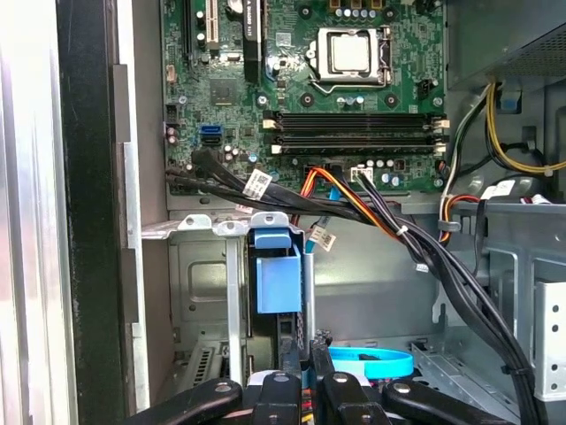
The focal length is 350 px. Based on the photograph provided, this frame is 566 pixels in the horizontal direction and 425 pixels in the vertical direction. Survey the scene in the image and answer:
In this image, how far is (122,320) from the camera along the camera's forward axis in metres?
0.14

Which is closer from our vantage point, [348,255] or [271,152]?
[271,152]

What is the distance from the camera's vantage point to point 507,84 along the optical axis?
311mm

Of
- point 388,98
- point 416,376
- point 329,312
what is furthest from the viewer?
point 329,312

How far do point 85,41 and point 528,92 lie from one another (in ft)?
1.23

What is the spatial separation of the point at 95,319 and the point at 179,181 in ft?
0.43

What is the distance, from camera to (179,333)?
313 mm

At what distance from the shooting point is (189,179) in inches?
9.97

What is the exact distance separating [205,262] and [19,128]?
19.7 centimetres

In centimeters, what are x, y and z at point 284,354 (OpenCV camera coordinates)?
(0.1, 6.6, 16.7)

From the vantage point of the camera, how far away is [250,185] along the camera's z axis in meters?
0.23

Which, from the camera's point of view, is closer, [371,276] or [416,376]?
[416,376]

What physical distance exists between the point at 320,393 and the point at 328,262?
0.727 ft

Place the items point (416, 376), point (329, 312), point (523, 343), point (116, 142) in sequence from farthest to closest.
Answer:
1. point (329, 312)
2. point (416, 376)
3. point (523, 343)
4. point (116, 142)

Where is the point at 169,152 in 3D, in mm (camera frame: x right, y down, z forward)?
(-95, -53, 292)

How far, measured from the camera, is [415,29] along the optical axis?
12.21 inches

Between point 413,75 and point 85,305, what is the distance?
30.8cm

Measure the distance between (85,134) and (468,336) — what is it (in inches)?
12.48

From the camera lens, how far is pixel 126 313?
147 mm

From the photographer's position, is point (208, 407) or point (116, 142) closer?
point (208, 407)

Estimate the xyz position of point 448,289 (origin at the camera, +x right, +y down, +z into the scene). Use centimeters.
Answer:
(10.7, 4.8, 22.5)

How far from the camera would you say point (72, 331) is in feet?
0.47

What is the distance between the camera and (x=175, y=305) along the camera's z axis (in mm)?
312
